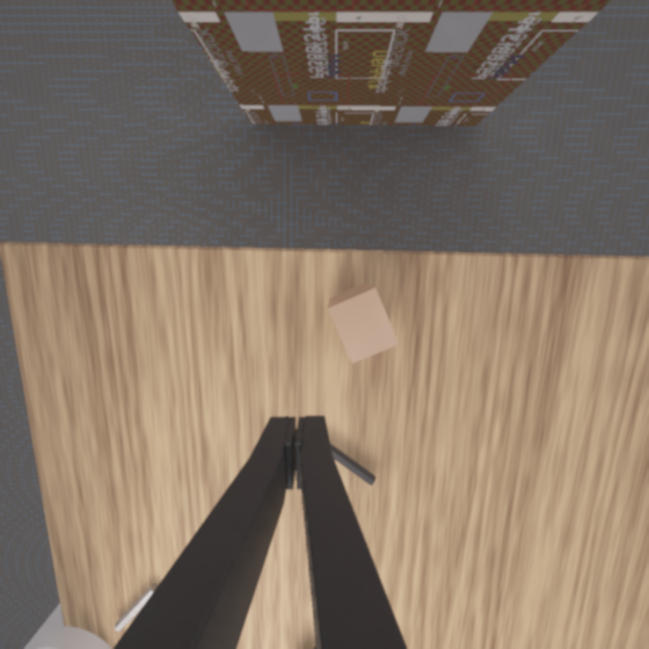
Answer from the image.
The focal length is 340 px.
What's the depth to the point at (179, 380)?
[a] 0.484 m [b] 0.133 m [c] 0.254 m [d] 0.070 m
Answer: c
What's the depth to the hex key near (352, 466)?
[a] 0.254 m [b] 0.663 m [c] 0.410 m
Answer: a
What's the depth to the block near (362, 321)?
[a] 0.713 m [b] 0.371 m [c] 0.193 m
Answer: c
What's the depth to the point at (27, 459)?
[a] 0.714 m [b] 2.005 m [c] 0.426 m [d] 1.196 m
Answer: d
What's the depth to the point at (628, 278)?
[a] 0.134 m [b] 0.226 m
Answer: b
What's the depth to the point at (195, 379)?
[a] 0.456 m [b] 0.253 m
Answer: b
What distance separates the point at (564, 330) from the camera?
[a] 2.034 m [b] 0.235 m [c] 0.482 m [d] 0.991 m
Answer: b
